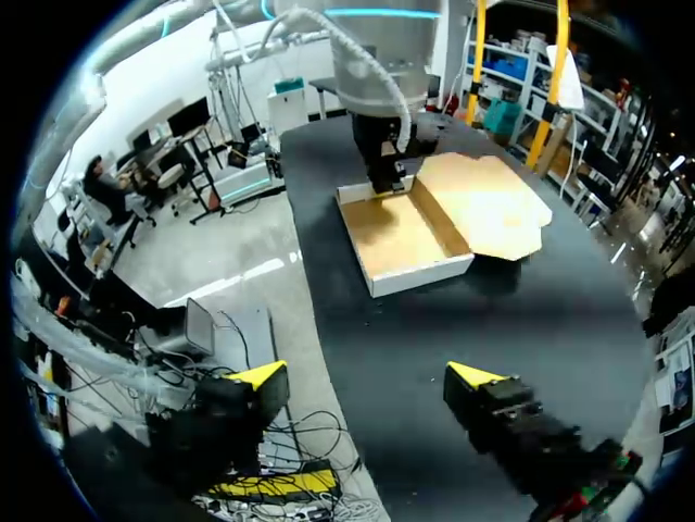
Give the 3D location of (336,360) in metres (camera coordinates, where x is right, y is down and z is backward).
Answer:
(-0.031, 0.093, -0.247)

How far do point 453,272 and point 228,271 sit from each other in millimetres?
1361

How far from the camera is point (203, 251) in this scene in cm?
135.8

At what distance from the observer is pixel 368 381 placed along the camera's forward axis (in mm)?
234

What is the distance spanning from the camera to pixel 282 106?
2033 millimetres

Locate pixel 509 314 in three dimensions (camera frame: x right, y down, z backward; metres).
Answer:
(0.204, 0.050, -0.268)

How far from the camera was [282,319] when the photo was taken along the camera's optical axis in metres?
1.075

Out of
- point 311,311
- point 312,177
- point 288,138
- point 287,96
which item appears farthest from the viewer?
point 287,96

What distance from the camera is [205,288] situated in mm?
1182

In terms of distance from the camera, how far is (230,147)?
4.800ft

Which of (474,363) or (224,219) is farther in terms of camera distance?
(224,219)

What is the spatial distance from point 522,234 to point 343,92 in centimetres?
29.8

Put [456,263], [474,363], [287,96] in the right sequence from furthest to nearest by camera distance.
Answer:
[287,96], [456,263], [474,363]

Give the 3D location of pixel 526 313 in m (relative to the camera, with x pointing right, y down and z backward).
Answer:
(0.236, 0.050, -0.267)

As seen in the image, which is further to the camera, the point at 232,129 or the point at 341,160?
the point at 232,129

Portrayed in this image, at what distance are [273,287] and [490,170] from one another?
1136 millimetres

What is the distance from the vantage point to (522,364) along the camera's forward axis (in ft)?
0.751

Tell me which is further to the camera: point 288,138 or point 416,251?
point 288,138

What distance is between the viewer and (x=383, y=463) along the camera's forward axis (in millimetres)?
181

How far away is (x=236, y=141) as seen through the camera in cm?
135.3

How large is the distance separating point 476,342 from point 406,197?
10.85 inches

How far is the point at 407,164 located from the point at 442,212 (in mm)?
216

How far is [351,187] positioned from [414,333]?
0.248 metres
